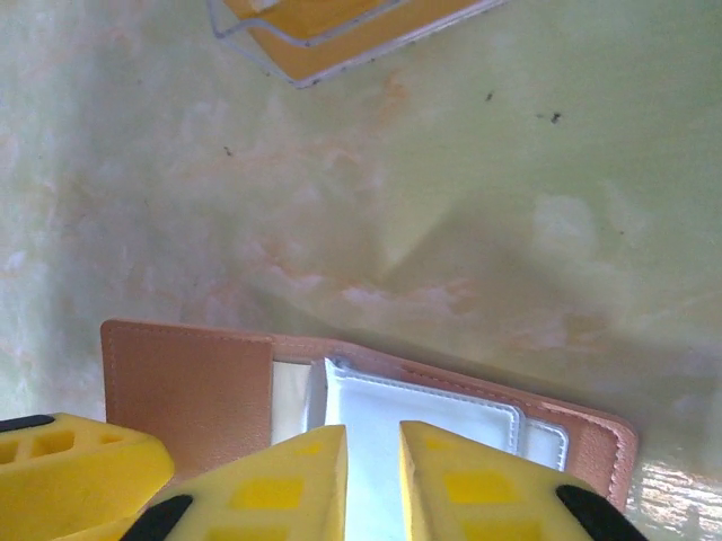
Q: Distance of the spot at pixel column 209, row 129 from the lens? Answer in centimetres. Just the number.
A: 15.9
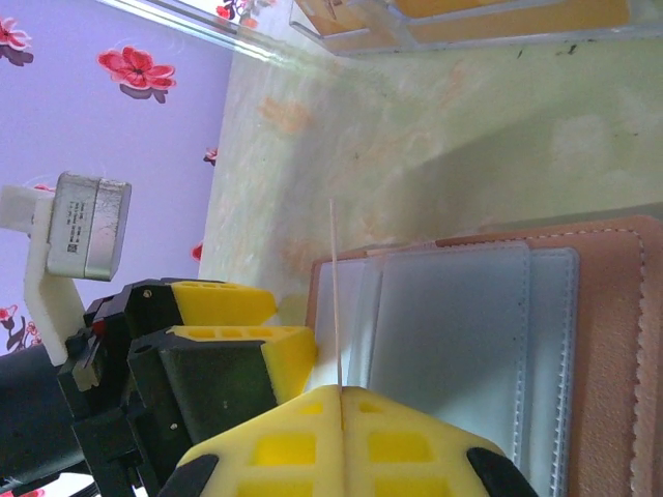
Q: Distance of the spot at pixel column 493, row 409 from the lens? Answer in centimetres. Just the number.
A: 9.3
